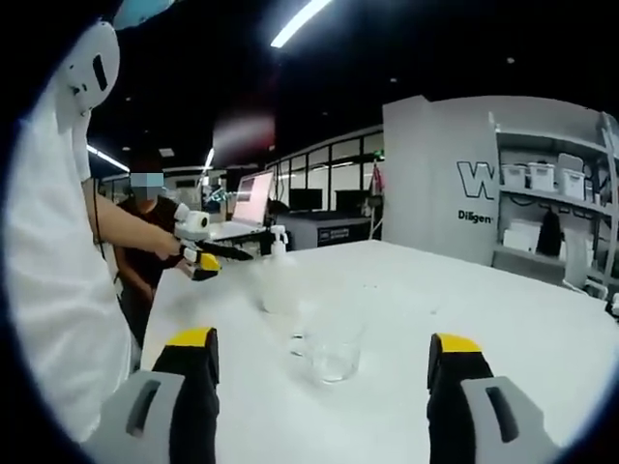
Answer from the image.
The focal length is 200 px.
Along the camera's viewing axis, the surface at (427, 154) is 2.6 meters out.
Of the surface at (152, 227) and the surface at (460, 193), the one nearer the lens is the surface at (152, 227).
From the lens, the surface at (399, 183) is about 3.1 meters away.
The Euclidean distance from the surface at (241, 238) to the surface at (460, 193) measures 2.9 meters.
The camera's distance to the surface at (405, 177) comes out to 3.0 meters.
